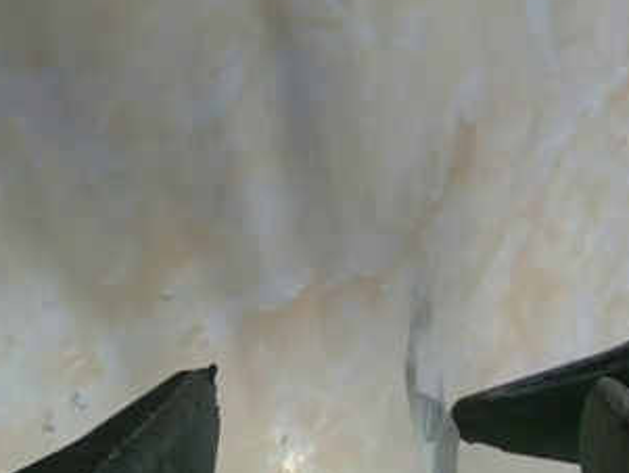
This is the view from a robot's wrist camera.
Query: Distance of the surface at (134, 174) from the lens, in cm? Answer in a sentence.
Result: The range from the camera to the surface at (134, 174) is 18.6 cm.
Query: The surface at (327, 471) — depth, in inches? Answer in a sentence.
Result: The surface at (327, 471) appears at a camera distance of 10.0 in.
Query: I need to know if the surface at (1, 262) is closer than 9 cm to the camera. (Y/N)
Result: N.
